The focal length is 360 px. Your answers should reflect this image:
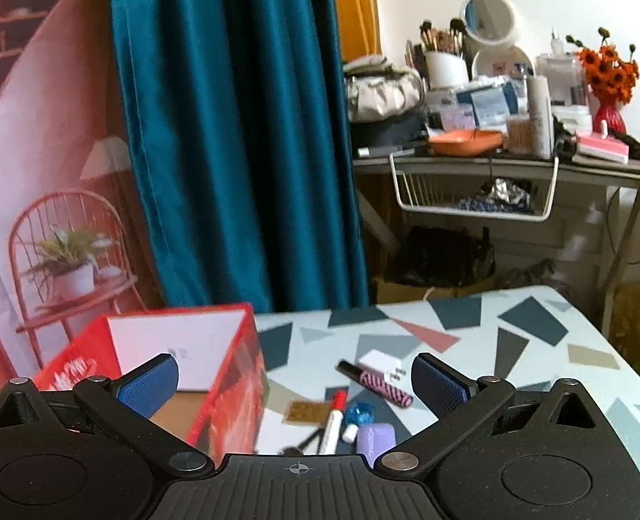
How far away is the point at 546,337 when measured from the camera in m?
0.476

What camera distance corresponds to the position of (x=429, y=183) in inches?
30.43

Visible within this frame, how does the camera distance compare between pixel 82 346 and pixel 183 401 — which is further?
pixel 183 401

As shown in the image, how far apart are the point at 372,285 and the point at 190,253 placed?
60.0cm

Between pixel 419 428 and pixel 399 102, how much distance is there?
2.284ft

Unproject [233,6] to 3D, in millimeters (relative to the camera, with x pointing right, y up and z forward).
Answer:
(-154, 487, 550)

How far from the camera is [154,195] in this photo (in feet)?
1.975

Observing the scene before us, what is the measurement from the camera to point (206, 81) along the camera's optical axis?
1.724ft

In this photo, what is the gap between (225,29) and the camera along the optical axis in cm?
52.4

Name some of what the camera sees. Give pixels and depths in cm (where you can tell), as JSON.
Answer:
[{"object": "pink-and-black striped tube", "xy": [382, 386], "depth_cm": 43.0}, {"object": "brown flat square", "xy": [304, 412], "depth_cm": 41.9}, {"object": "lilac block", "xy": [377, 438], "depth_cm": 33.6}, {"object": "teal fabric curtain", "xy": [234, 127], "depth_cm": 58.4}, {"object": "red vase", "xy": [610, 119]}, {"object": "marker", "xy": [333, 421], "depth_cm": 38.0}]

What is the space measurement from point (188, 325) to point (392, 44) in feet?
3.557

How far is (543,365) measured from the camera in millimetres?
420

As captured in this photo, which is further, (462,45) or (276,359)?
(462,45)

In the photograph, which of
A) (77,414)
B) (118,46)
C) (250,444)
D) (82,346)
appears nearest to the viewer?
(77,414)

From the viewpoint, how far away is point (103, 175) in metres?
0.999

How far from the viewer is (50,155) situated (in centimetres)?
83.7

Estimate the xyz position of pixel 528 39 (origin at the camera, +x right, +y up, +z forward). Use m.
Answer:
(0.642, 0.666, 0.805)

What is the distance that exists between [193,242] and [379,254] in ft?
2.308
